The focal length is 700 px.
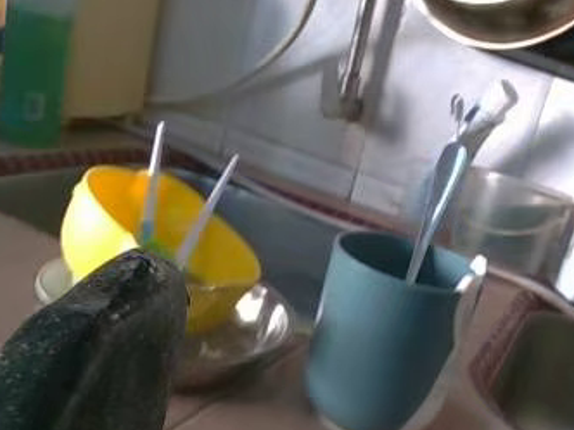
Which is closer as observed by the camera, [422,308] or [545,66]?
[422,308]

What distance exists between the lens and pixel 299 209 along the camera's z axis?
2.599ft

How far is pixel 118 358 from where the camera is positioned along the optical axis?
0.075m

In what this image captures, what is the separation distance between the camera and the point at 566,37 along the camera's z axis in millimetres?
678

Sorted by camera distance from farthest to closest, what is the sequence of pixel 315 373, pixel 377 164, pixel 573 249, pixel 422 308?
1. pixel 377 164
2. pixel 573 249
3. pixel 315 373
4. pixel 422 308

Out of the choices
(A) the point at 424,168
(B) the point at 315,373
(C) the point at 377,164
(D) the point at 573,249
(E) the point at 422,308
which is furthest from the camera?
(C) the point at 377,164

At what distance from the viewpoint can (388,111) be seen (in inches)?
32.40

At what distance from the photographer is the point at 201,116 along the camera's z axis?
3.103 feet

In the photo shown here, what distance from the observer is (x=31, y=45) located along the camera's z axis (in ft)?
2.379

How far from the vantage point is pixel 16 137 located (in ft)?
2.454

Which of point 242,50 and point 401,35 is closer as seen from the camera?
point 401,35

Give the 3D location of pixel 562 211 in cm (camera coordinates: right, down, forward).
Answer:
(27.0, -0.4, 65.9)

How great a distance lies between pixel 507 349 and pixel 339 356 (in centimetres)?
25.0

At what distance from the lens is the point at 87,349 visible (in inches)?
2.78

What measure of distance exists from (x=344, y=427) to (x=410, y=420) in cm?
3.4

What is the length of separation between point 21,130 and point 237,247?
412 millimetres

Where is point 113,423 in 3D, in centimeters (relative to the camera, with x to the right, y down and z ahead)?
(-1.8, 2.2, 7.4)

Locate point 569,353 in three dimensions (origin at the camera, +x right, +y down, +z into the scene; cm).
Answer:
(27.8, 13.6, 65.7)

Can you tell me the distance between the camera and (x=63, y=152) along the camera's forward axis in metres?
0.765

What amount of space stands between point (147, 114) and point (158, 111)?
0.057 feet

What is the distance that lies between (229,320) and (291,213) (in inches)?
16.59

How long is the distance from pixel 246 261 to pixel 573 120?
47.0 centimetres

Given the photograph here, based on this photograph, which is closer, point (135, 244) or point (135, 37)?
point (135, 244)
